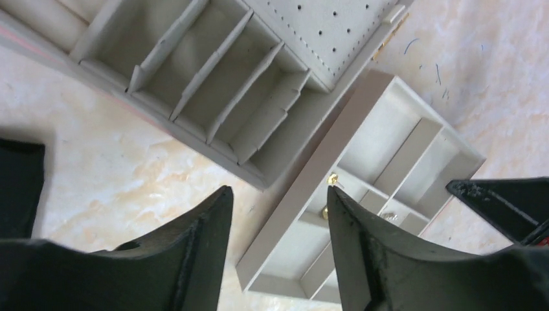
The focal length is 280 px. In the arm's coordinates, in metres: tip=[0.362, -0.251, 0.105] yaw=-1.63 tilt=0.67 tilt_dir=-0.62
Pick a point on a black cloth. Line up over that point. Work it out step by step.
Black cloth: at (21, 155)
Where the gripper would land: (236, 148)
Error right in the image ≈ -0.132 m
Error up in the image ≈ 0.014 m, ignoring height (the point only appears below the landing spot because of the viewpoint)
Image right, in the arm's axes = (cos(yaw), sin(yaw)) = (cos(-1.63), sin(-1.63)) = (-0.059, -0.998)
Image up, in the arm's axes = (-sin(yaw), cos(yaw)) = (0.998, -0.059)
Move = error right × image right + error up × image up = -0.132 × (-0.059, -0.998) + 0.014 × (0.998, -0.059) = (0.022, 0.131) m
Target = tip + move = (0.362, -0.251) + (0.022, 0.131) = (0.384, -0.120) m
Distance to move = √(0.022² + 0.131²) = 0.133 m
Lined up before the move (within 0.02 m)? 0.133 ≥ 0.02, so no
